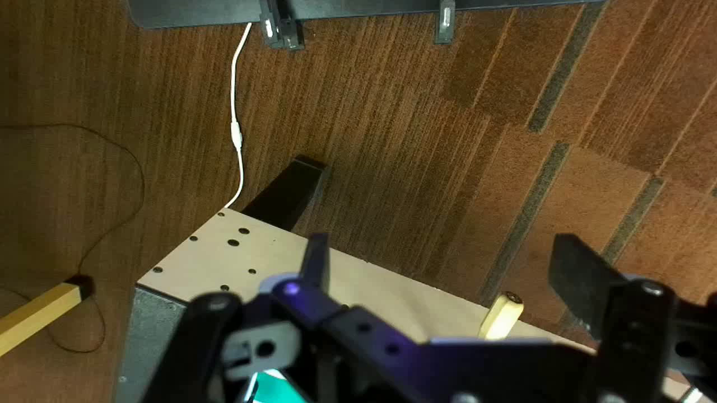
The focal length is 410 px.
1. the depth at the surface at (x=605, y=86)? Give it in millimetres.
1068 millimetres
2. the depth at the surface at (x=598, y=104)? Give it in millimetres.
1087 millimetres
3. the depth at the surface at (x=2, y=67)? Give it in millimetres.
1330 millimetres
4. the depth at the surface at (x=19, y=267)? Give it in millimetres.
1616 millimetres
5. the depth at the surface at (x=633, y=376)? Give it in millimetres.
75 millimetres
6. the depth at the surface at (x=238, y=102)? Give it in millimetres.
1236 millimetres
